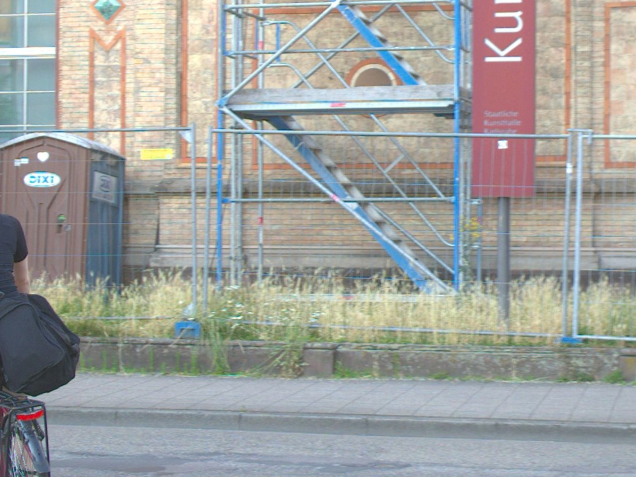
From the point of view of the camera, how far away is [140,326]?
1872 centimetres

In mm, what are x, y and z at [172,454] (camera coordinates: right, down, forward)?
(-997, 1472, 13525)

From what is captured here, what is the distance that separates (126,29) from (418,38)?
3.93 m

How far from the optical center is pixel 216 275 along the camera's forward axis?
66.9 ft

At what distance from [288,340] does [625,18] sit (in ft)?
19.8

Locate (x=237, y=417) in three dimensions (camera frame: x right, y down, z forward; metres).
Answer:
(-0.62, 1.39, 15.40)

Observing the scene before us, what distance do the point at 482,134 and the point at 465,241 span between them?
3.96ft

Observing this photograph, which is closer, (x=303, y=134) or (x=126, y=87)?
(x=303, y=134)

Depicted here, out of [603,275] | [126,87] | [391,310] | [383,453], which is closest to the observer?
[383,453]

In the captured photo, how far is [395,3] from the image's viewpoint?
20094 millimetres

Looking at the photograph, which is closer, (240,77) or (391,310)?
(391,310)

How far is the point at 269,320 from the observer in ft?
61.1

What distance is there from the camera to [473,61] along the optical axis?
19.8m

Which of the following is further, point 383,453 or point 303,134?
point 303,134

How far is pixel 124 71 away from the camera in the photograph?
79.3ft

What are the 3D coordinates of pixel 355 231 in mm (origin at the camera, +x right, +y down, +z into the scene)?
(433, -83, 22486)

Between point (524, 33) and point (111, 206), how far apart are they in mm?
6251

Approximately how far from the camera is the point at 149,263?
78.1ft

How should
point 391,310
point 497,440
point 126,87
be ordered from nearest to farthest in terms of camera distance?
1. point 497,440
2. point 391,310
3. point 126,87

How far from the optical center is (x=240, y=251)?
2272 centimetres

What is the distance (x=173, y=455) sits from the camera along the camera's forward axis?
13653 millimetres

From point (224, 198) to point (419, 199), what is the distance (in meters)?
4.11

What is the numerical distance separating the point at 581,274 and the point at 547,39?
2383mm
